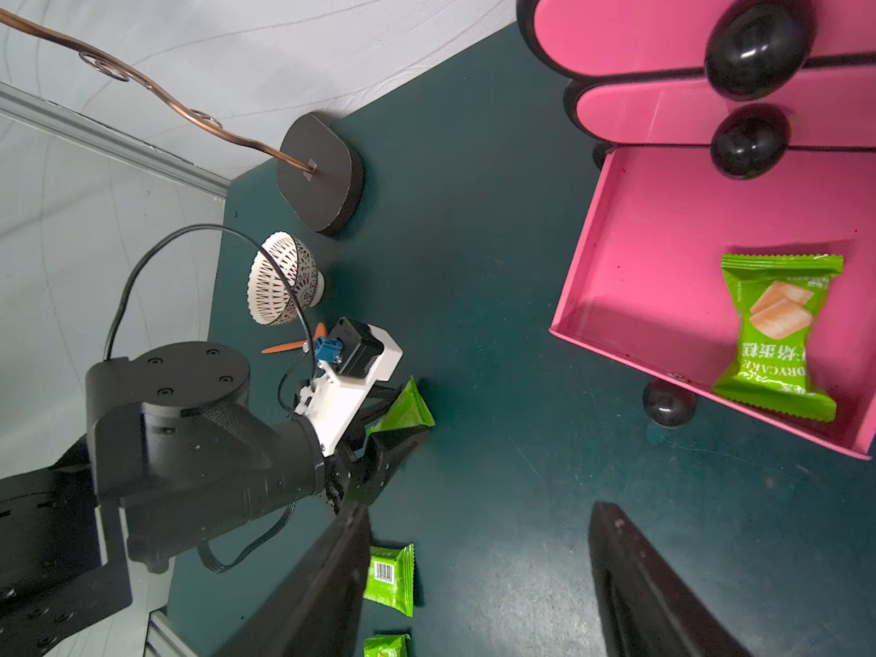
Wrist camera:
finger-to-bottom pink drawer near column 645, row 257 gap: 23.7 centimeters
